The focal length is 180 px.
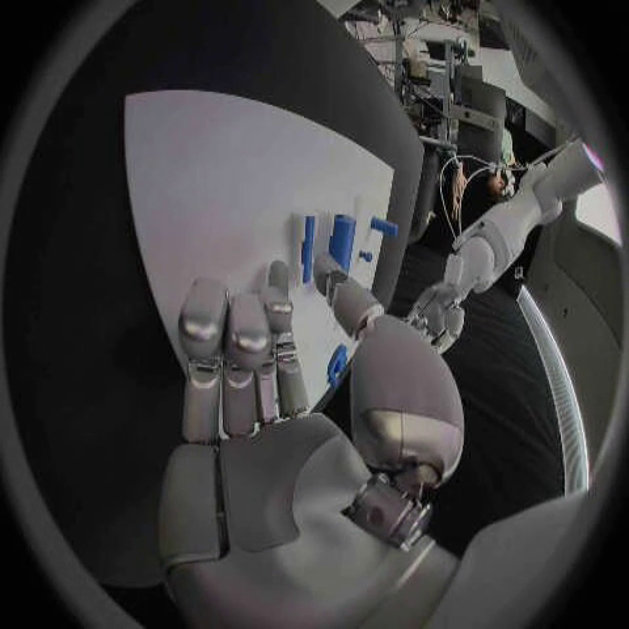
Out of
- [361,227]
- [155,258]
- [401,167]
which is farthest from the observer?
[401,167]

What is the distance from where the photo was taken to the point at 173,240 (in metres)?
0.078

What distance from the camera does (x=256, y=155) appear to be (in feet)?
0.316

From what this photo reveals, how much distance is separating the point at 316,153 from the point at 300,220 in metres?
0.052

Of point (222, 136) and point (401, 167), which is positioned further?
point (401, 167)

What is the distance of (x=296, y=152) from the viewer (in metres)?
0.118

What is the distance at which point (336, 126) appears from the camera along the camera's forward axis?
0.141 meters

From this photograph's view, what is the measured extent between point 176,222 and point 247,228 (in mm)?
48

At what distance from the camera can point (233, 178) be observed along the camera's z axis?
92 millimetres

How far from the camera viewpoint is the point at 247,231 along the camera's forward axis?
0.114m

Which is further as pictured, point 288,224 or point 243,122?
point 288,224

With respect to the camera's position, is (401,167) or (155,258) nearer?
(155,258)

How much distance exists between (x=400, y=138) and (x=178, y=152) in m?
0.401

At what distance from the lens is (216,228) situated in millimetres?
96

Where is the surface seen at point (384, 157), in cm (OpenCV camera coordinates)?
(13.0, -21.7, 24.4)

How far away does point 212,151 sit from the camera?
0.075 meters

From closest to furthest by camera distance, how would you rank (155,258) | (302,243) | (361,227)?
(155,258), (302,243), (361,227)

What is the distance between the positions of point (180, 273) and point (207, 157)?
0.056 m

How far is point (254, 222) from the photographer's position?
0.116 meters

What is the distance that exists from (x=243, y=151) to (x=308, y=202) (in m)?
0.072

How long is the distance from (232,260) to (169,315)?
0.051 m

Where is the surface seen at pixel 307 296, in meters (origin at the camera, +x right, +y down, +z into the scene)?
(-0.003, -0.015, 0.198)

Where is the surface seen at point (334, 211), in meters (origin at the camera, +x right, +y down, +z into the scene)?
(0.028, -0.091, 0.182)
